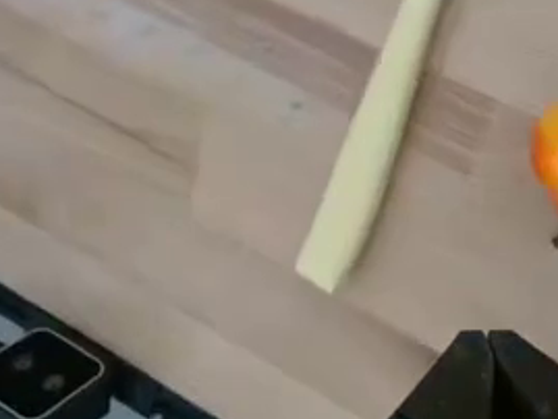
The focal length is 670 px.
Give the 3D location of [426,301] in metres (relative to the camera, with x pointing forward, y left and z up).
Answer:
(0.243, -0.055, -0.034)

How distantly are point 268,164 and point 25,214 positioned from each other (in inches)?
5.77

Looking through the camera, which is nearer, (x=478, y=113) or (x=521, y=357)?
(x=521, y=357)

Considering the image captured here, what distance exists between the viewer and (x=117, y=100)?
0.29 metres

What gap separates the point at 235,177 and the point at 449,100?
0.10m

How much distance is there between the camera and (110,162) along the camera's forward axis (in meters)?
0.31

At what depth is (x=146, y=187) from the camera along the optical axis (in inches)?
11.84

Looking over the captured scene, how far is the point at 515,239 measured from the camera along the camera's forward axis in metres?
0.22

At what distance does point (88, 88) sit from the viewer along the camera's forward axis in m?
0.30

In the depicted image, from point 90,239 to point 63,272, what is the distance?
3.1cm

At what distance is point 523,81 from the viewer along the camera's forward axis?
0.20 m

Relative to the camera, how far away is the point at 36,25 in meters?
0.30

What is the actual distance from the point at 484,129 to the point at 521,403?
14.9 cm

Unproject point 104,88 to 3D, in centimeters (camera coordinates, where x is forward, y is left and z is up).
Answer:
(29.4, 6.8, 4.9)

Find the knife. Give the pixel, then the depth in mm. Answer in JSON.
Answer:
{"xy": [384, 94], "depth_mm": 216}

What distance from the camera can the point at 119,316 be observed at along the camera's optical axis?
1.115 ft

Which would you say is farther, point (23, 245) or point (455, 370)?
point (23, 245)

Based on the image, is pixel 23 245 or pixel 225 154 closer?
pixel 225 154
